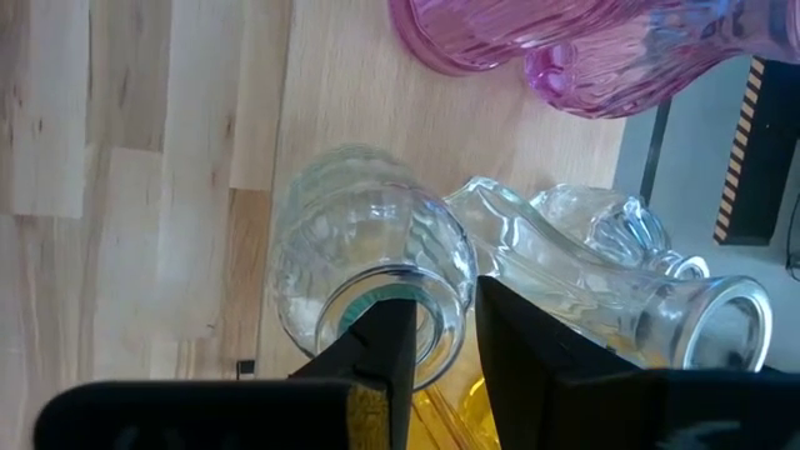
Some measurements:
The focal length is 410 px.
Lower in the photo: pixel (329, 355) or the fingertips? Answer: Pixel (329, 355).
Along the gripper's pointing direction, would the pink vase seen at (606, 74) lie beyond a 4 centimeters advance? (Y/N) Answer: Y.
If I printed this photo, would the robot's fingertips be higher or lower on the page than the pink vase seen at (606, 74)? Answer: Lower.
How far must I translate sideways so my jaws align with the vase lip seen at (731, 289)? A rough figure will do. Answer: Right 0.07 meters.
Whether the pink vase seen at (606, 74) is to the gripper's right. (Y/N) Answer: Y.
